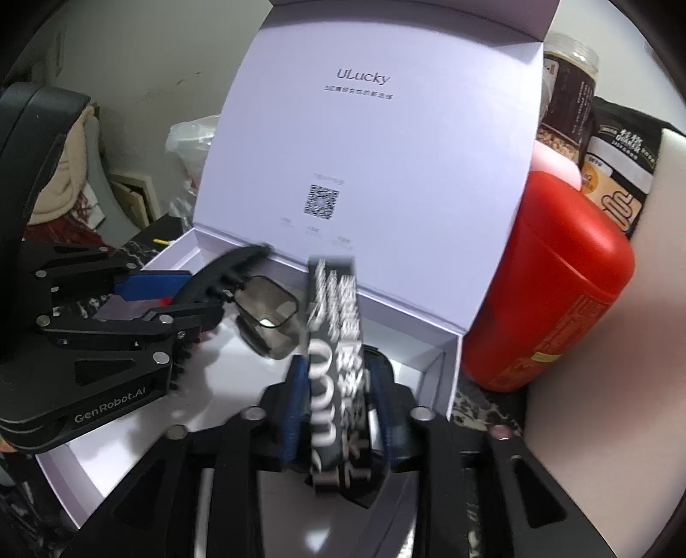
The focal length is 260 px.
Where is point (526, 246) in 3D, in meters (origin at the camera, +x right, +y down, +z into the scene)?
(0.104, -0.026, 0.118)

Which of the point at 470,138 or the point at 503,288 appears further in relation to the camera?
the point at 503,288

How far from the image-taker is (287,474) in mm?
133

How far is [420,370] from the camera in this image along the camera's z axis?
0.186 meters

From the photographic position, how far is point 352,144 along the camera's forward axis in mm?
140

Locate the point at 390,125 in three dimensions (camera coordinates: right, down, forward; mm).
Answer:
(31, -98, 130)

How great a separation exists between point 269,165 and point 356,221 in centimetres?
7.3

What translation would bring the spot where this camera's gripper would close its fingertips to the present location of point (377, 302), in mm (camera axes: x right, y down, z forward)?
(23, -31, 32)

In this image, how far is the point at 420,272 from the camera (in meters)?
0.148

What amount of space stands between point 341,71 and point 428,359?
20.6 cm

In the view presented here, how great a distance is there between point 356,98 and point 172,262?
184mm

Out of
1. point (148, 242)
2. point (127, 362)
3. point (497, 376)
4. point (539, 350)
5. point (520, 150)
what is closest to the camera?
point (127, 362)

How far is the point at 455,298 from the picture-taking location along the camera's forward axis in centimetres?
14.5

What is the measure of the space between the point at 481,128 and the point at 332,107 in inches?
3.61

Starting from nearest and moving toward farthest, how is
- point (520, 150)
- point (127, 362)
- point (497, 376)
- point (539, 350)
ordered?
point (127, 362) → point (520, 150) → point (539, 350) → point (497, 376)

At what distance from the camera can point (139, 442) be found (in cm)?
12.5

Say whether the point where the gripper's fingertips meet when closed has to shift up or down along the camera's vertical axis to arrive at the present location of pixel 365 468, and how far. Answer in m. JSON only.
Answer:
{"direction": "down", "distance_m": 0.032}

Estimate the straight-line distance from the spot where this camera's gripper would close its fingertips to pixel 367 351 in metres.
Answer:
0.043

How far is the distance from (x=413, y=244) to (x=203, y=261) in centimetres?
18.1

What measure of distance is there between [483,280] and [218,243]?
19.0 cm

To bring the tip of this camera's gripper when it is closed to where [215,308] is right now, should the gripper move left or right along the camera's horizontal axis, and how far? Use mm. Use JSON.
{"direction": "left", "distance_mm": 74}

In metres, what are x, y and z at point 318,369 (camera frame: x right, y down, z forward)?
(-0.008, 0.033, 0.110)

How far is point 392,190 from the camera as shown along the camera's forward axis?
0.140 meters

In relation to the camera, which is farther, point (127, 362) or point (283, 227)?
point (283, 227)

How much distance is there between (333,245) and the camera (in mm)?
161

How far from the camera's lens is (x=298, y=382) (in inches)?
3.89

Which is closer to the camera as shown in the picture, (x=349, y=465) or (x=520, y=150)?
(x=349, y=465)
